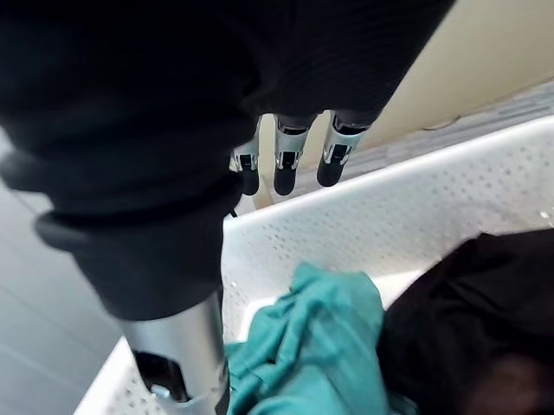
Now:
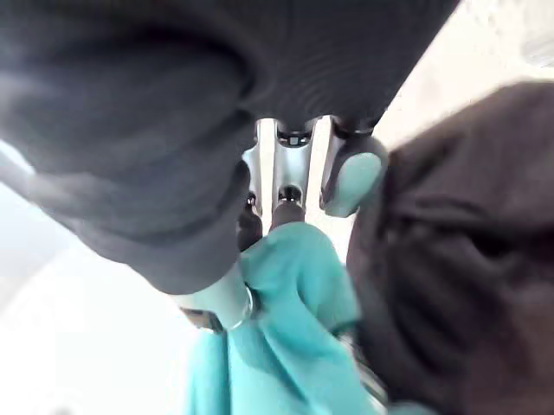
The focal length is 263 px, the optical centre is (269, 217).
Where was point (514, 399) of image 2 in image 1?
out of view
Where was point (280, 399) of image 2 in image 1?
out of view
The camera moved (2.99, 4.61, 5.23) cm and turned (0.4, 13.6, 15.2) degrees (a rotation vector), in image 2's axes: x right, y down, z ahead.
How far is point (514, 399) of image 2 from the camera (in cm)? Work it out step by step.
In image 1: out of view, so can't triangulate
Depth ≈ 10.6 cm
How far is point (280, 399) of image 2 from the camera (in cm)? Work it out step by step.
In image 1: out of view, so can't triangulate
Depth ≈ 9.0 cm
